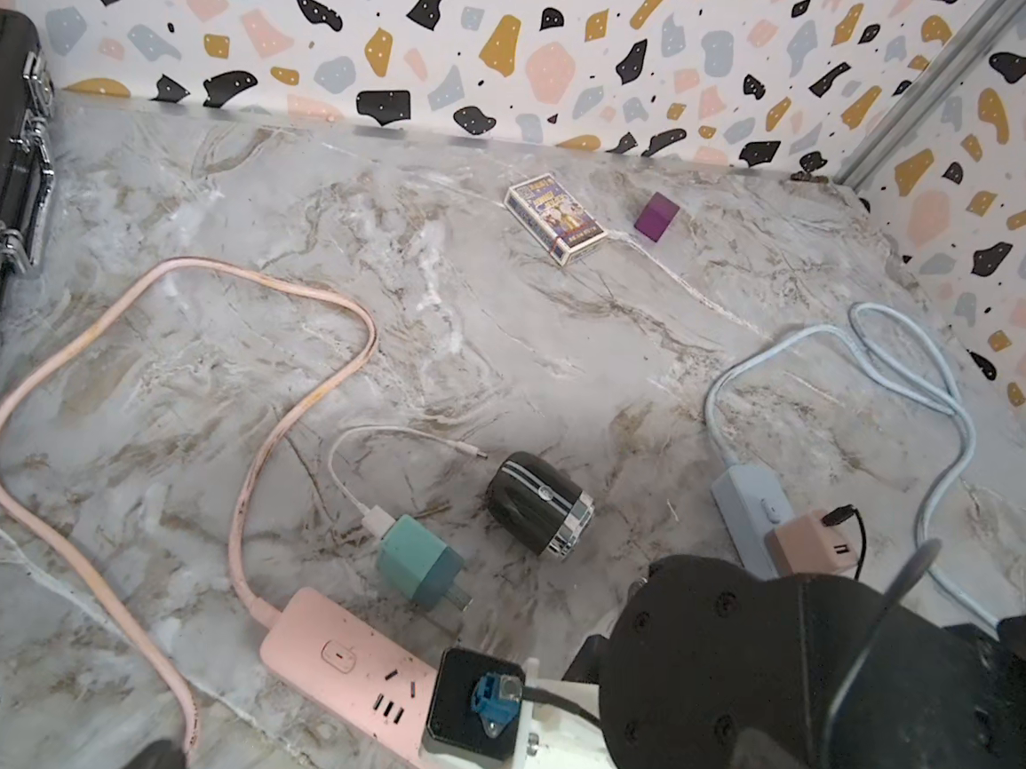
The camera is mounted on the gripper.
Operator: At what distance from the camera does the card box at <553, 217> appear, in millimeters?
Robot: It's about 561 mm away.
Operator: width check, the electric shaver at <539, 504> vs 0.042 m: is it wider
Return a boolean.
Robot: true
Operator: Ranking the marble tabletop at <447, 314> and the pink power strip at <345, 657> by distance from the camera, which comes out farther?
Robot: The marble tabletop is farther.
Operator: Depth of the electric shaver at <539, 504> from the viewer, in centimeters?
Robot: I'd say 38.7 cm.
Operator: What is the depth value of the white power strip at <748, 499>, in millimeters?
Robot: I'd say 448 mm.
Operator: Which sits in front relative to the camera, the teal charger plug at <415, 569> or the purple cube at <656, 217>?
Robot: The teal charger plug is in front.
